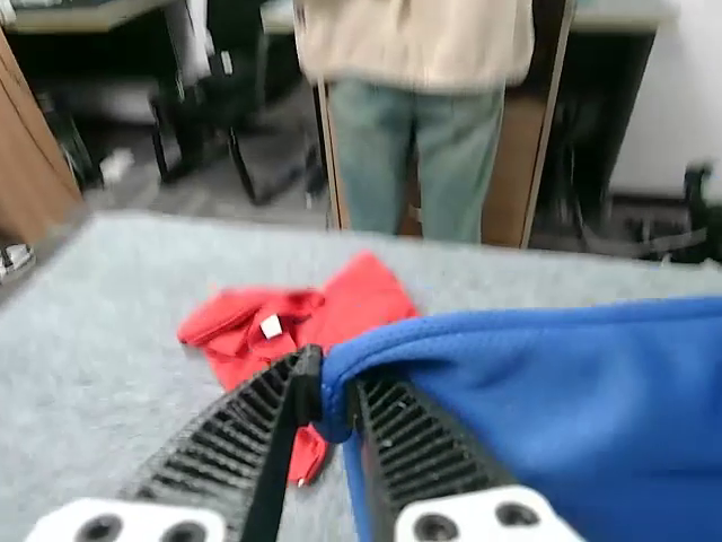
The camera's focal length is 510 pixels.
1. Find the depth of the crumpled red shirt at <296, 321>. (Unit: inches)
19.0 in
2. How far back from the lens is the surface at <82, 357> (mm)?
488 mm
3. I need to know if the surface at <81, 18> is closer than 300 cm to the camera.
Yes
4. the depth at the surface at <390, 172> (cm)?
99.4 cm
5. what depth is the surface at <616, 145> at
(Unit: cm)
149.4 cm
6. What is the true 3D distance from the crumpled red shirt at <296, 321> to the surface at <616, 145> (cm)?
136.6 cm
